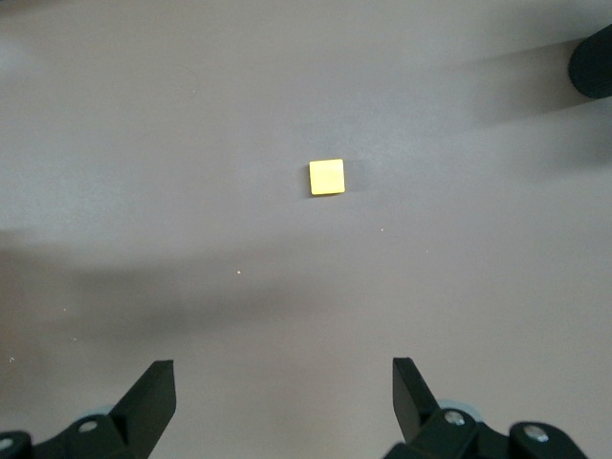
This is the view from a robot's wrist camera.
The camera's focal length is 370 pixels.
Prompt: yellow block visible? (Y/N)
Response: Y

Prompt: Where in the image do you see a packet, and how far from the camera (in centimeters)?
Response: not found

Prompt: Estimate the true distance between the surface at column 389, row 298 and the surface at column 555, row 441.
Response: 53.1 centimetres

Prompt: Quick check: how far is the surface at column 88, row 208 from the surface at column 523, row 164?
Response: 71.0 centimetres

